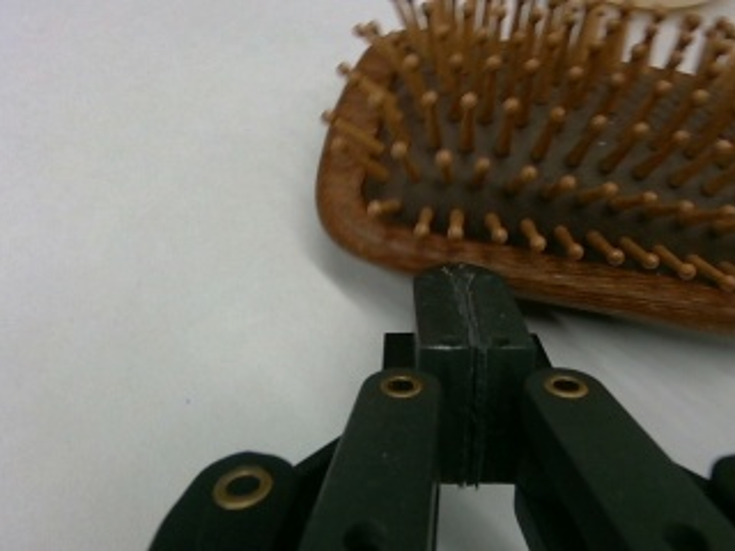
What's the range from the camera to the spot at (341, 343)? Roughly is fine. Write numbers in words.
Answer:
four inches
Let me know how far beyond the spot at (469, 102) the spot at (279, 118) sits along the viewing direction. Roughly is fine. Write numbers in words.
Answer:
two inches
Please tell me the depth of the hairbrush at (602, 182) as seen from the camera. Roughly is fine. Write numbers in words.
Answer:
four inches
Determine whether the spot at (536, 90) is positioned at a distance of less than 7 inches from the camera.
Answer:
yes
